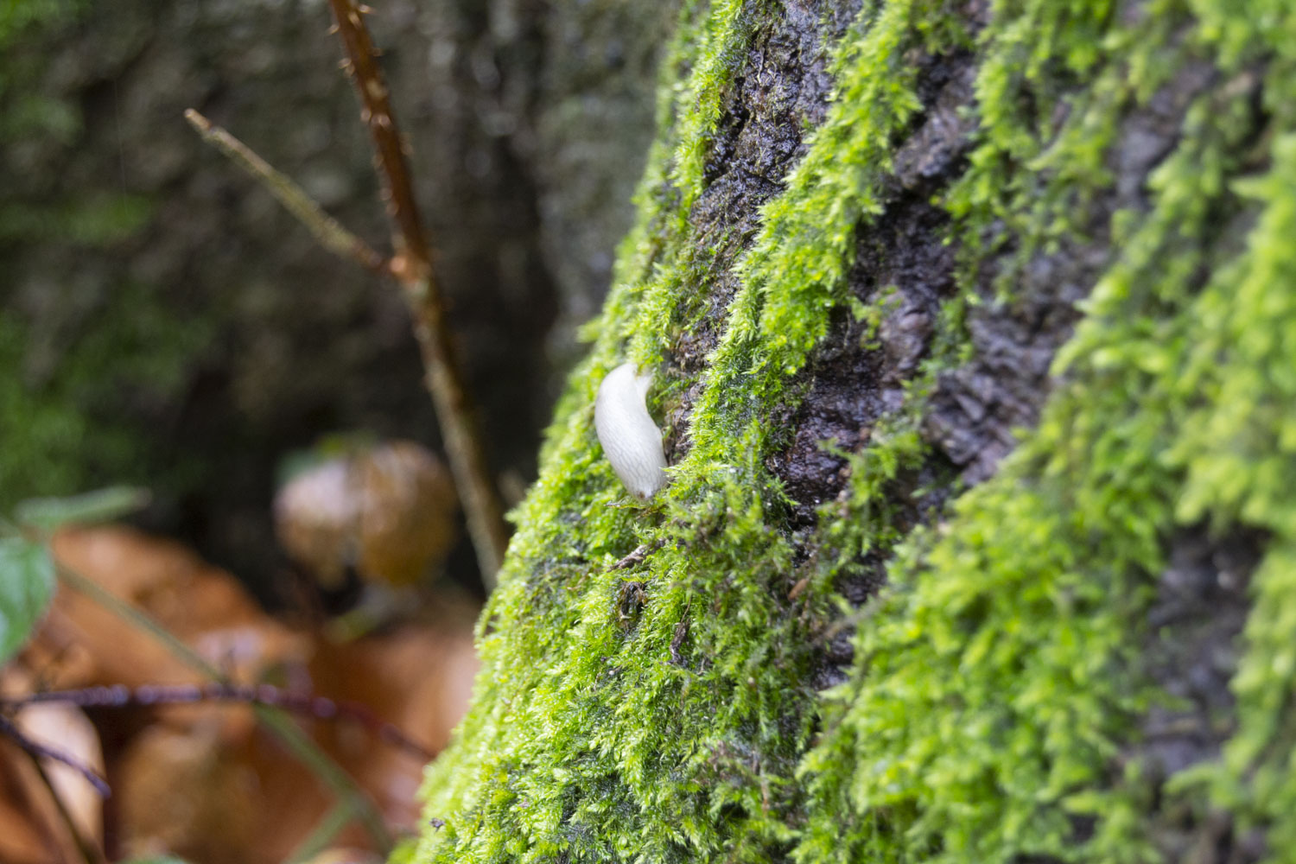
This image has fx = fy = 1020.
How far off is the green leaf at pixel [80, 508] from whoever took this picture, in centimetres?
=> 27.2
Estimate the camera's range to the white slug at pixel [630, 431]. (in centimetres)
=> 16.9
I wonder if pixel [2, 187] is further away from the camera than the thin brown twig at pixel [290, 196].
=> Yes
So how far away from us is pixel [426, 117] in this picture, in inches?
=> 14.3
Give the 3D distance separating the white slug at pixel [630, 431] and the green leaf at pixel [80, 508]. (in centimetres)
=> 18.2
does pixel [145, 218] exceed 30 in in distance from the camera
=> No
